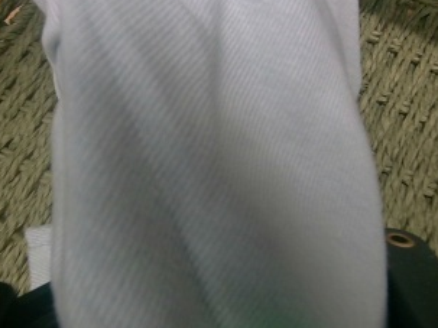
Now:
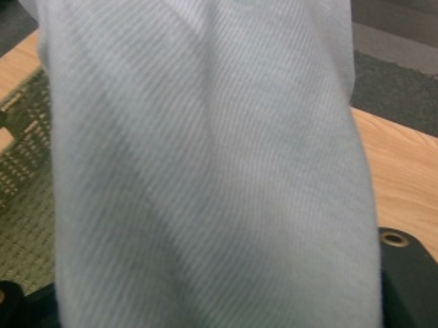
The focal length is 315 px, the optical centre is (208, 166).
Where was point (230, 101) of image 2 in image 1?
moved
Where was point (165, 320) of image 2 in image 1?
moved
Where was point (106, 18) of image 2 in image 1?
moved
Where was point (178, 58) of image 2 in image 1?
moved
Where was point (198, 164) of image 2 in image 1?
moved
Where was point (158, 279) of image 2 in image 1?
moved
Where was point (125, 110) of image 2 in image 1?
moved
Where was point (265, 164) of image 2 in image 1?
moved
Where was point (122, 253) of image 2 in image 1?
moved
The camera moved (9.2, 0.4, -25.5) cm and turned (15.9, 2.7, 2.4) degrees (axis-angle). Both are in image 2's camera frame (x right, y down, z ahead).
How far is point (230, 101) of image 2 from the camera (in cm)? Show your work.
Same point in image 1: it moved, so can't triangulate
Estimated depth ≈ 6.3 cm
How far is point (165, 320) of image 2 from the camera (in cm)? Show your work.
Same point in image 1: it moved, so can't triangulate
Estimated depth ≈ 5.8 cm
